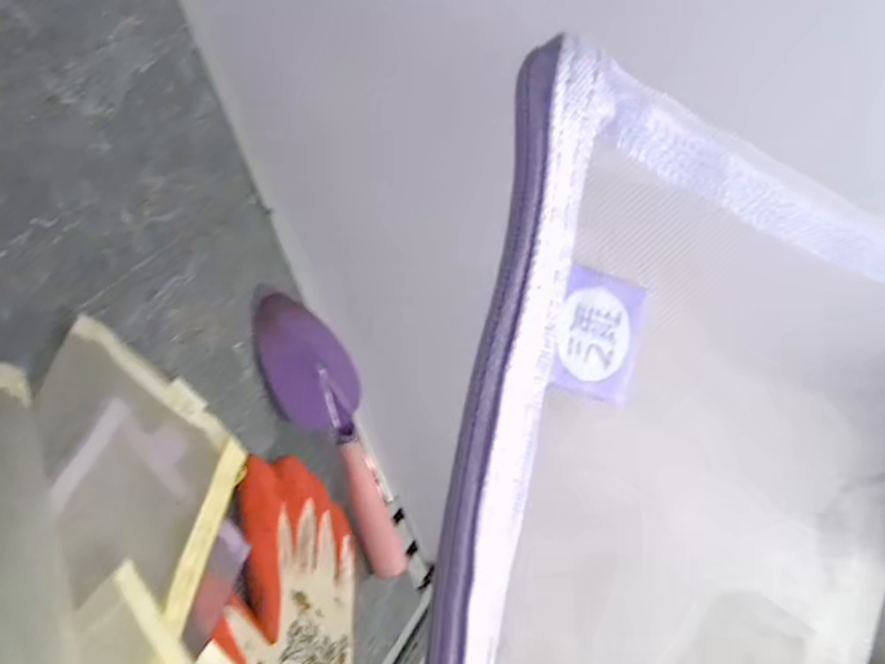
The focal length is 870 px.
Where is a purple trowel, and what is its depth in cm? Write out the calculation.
Location: (311, 377)
Endpoints: (264, 294), (391, 517)
Size in pixels = √((391 - 264)² + (517 - 294)²) = 257 px
Physical size ≈ 16.8 cm
Depth = focal length · physical size / size in pixels = 870 · 16.8 / 257 = 56.9 cm
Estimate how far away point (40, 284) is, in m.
0.439
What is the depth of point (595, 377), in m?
0.133
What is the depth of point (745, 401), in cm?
15.0
